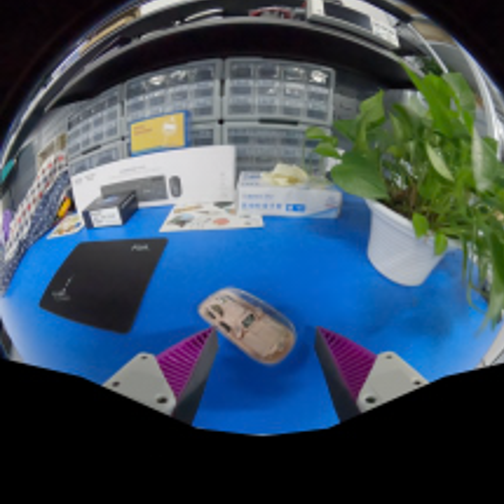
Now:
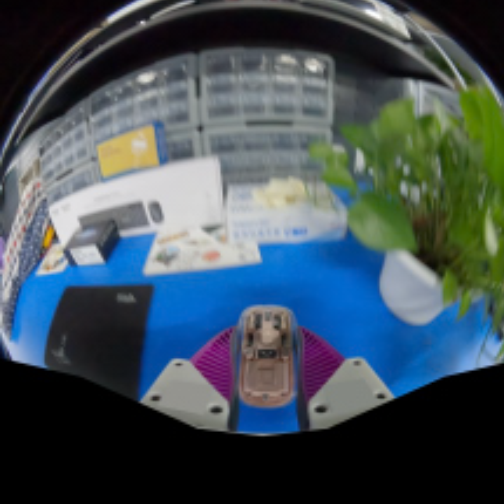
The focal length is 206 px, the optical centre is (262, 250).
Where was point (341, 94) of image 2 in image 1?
[343, 103]
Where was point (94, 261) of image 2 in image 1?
[112, 222]
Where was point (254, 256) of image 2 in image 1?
[258, 223]
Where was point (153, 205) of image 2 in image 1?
[174, 180]
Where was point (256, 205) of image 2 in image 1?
[263, 182]
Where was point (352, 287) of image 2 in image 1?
[343, 251]
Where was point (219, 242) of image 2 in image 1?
[228, 213]
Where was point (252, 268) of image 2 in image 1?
[255, 233]
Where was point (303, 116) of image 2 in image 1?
[307, 117]
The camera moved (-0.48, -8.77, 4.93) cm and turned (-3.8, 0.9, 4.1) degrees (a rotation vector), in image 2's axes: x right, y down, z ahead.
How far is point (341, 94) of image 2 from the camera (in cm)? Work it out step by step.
Match in image 1: (343, 103)
Lens distortion: too large to triangulate
Depth ≈ 45.3 cm
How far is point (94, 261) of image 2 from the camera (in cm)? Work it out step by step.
Match in image 1: (112, 222)
Lens distortion: too large to triangulate
Depth ≈ 33.0 cm
